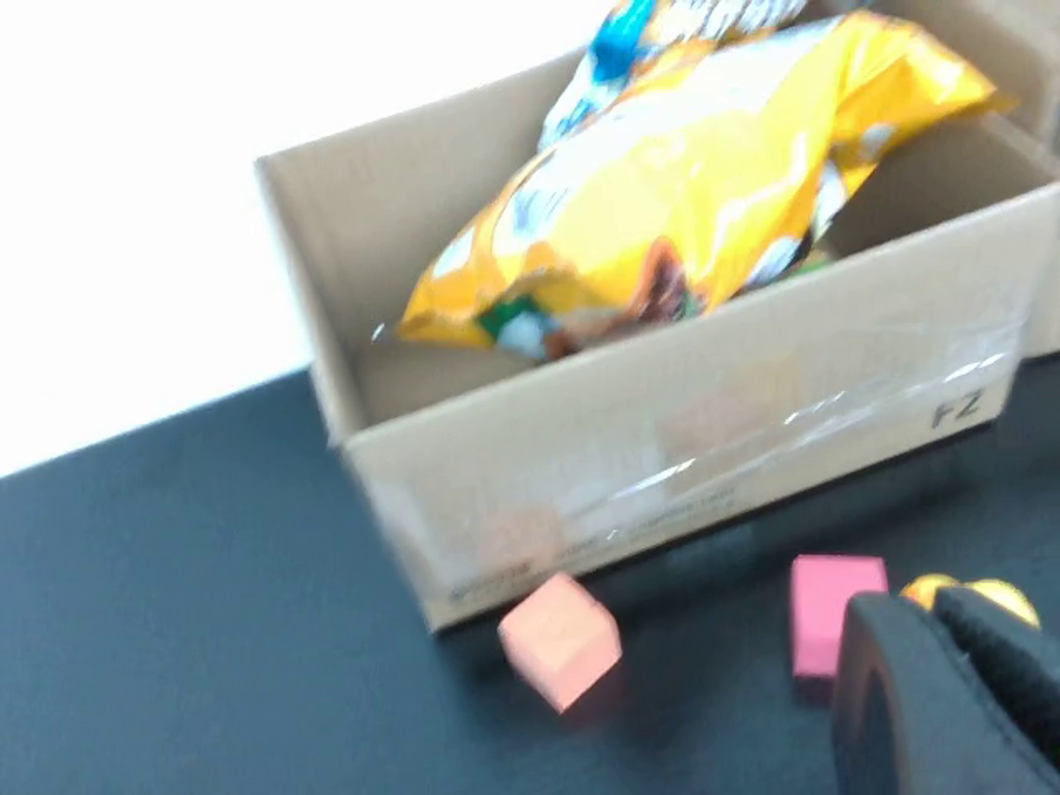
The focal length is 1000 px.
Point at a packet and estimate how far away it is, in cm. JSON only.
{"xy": [689, 194], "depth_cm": 34.8}
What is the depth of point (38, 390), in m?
0.577
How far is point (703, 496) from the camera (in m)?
0.468
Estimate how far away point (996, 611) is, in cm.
10.4
